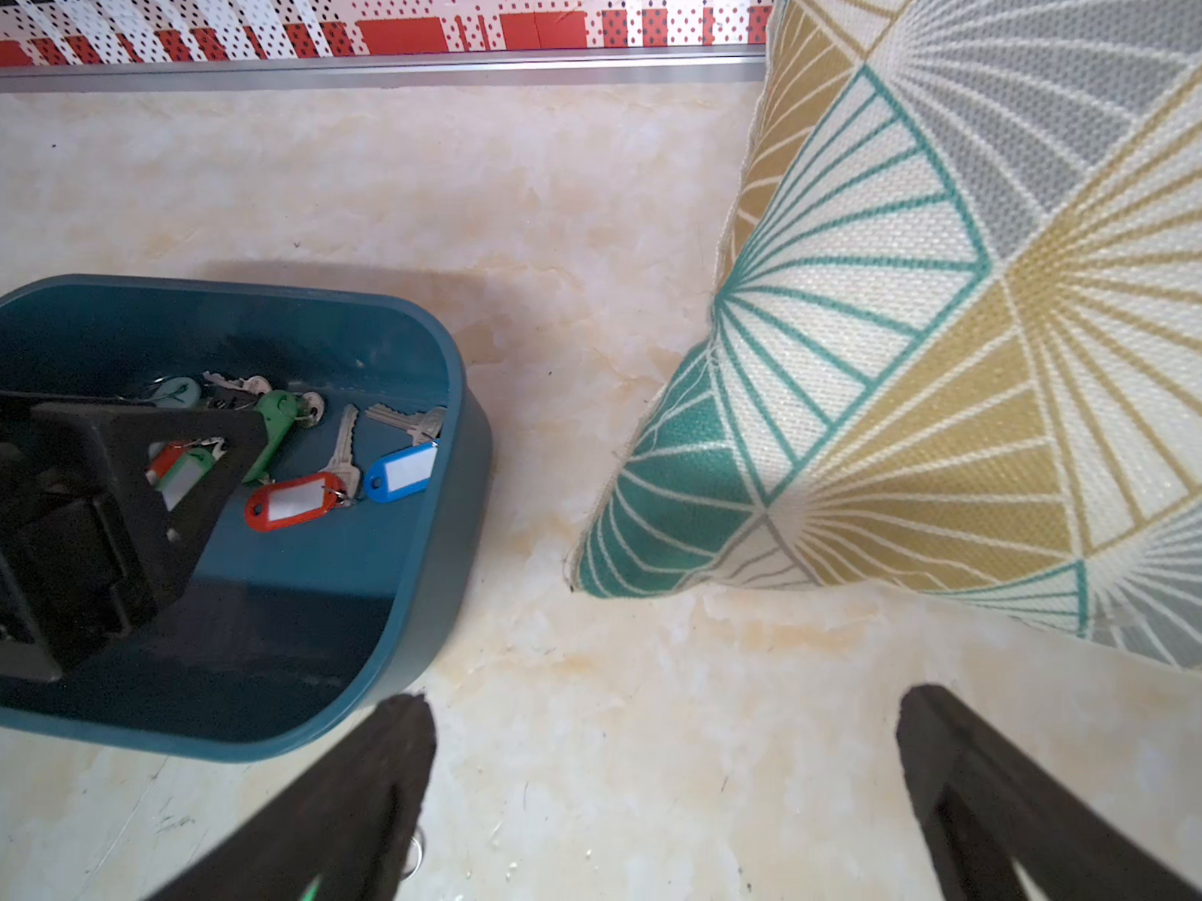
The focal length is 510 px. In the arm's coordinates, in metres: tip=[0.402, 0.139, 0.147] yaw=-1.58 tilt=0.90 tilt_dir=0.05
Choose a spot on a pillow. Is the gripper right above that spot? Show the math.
Pillow: at (1024, 396)
Where the gripper would land: (683, 710)
Gap right in the picture ≈ 0.083 m
Gap up in the picture ≈ 0.066 m
Picture right, in the arm's axes = (cos(yaw), sin(yaw)) = (cos(-1.58), sin(-1.58)) = (-0.009, -1.000)
Picture up, in the arm's axes = (-sin(yaw), cos(yaw)) = (1.000, -0.009)
Move = gap right × picture right + gap up × picture up = 0.083 × (-0.009, -1.000) + 0.066 × (1.000, -0.009) = (0.065, -0.084) m
Target = tip + move = (0.402, 0.139) + (0.065, -0.084) = (0.467, 0.055) m
Distance to move = √(0.065² + (-0.084)²) = 0.106 m
Lined up (within 0.02 m)? 0.106 ≥ 0.02, so no
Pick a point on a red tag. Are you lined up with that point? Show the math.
Red tag: at (292, 501)
Where the gripper would land: (683, 710)
Gap right in the picture ≈ -0.194 m
Gap up in the picture ≈ 0.085 m
Picture right, in the arm's axes = (cos(yaw), sin(yaw)) = (cos(-1.58), sin(-1.58)) = (-0.009, -1.000)
Picture up, in the arm's axes = (-sin(yaw), cos(yaw)) = (1.000, -0.009)
Move = gap right × picture right + gap up × picture up = -0.194 × (-0.009, -1.000) + 0.085 × (1.000, -0.009) = (0.087, 0.193) m
Target = tip + move = (0.402, 0.139) + (0.087, 0.193) = (0.489, 0.332) m
Distance to move = √(0.087² + 0.193²) = 0.212 m
Lined up (within 0.02 m)? 0.212 ≥ 0.02, so no
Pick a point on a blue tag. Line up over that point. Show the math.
Blue tag: at (397, 474)
Where the gripper would land: (683, 710)
Gap right in the picture ≈ -0.142 m
Gap up in the picture ≈ 0.098 m
Picture right, in the arm's axes = (cos(yaw), sin(yaw)) = (cos(-1.58), sin(-1.58)) = (-0.009, -1.000)
Picture up, in the arm's axes = (-sin(yaw), cos(yaw)) = (1.000, -0.009)
Move = gap right × picture right + gap up × picture up = -0.142 × (-0.009, -1.000) + 0.098 × (1.000, -0.009) = (0.099, 0.141) m
Target = tip + move = (0.402, 0.139) + (0.099, 0.141) = (0.501, 0.280) m
Distance to move = √(0.099² + 0.141²) = 0.172 m
Already lined up (within 0.02 m)? 0.172 ≥ 0.02, so no
